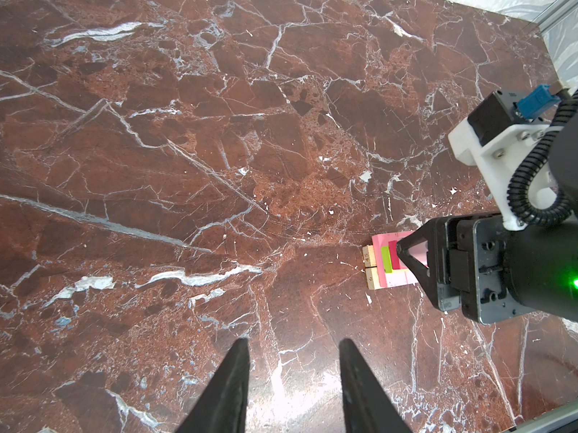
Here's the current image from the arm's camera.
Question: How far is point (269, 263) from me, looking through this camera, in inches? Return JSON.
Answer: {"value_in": 11.3}

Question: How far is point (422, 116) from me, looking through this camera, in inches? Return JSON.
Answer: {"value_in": 15.9}

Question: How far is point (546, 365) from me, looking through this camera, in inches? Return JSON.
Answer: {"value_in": 13.7}

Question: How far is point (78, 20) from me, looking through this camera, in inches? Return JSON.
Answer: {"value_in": 11.9}

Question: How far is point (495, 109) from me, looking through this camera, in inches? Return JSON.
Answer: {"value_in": 6.5}

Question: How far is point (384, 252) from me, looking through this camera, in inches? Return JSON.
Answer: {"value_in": 11.3}

